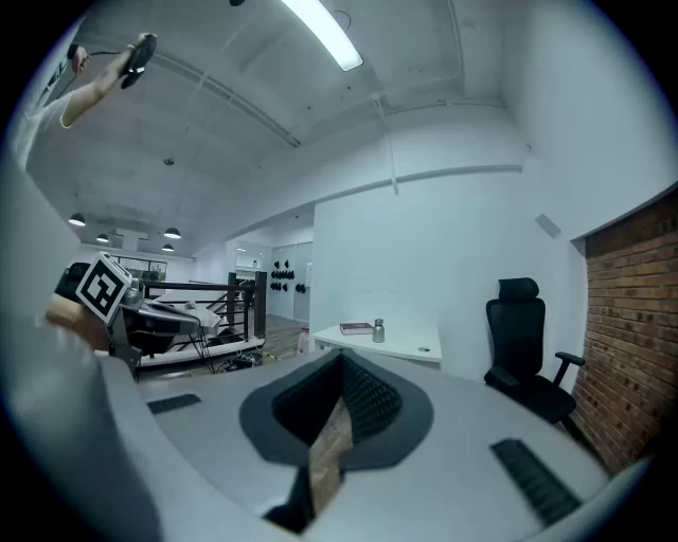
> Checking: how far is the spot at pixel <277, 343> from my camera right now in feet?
approximately 9.1 ft
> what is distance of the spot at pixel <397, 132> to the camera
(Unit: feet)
approximately 4.7 ft
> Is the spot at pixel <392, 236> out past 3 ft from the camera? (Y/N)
Y
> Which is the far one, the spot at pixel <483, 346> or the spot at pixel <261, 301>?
the spot at pixel <261, 301>
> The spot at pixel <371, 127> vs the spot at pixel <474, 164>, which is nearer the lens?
the spot at pixel <474, 164>
